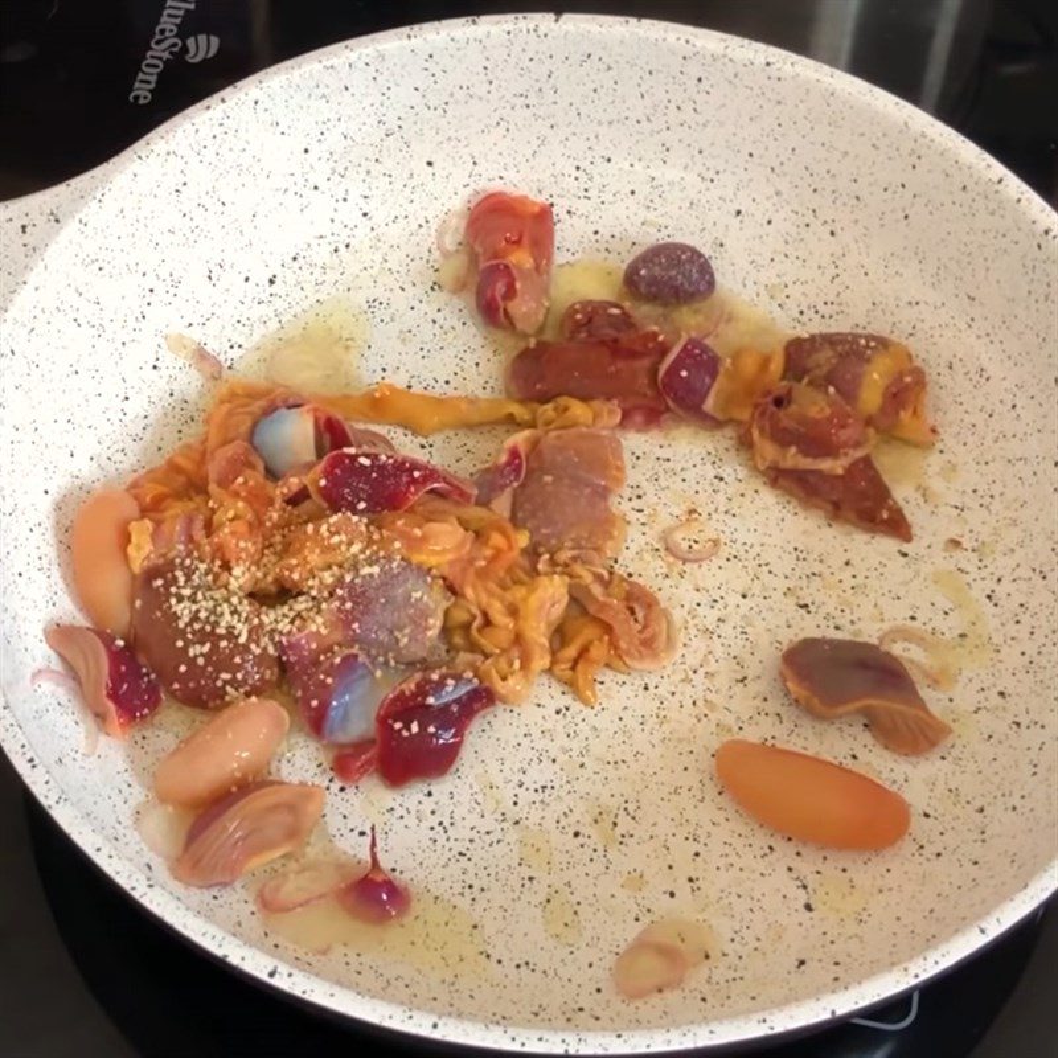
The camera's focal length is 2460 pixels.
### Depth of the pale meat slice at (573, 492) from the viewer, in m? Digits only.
0.593

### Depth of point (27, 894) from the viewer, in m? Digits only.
0.544

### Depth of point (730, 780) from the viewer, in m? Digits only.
0.555

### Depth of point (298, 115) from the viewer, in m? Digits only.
0.635

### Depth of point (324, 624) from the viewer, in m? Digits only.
0.562

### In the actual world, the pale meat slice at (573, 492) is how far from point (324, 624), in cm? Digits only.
7.2

